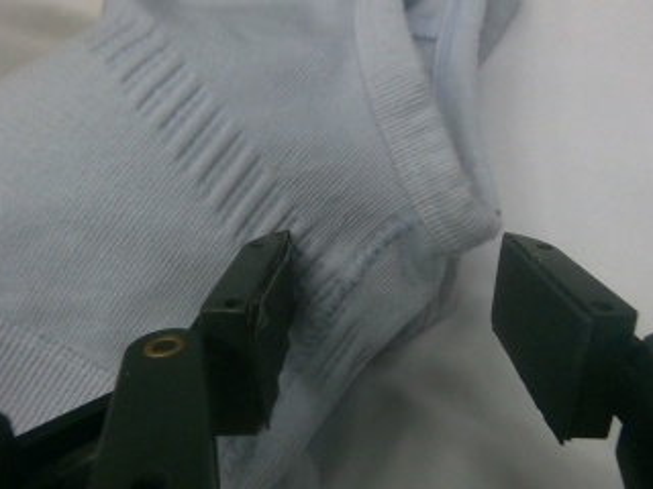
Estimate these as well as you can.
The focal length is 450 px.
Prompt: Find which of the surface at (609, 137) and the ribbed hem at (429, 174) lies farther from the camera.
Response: the surface at (609, 137)

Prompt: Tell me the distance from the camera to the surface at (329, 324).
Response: 12.2 cm

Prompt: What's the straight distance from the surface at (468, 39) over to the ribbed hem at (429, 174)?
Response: 6.7 cm

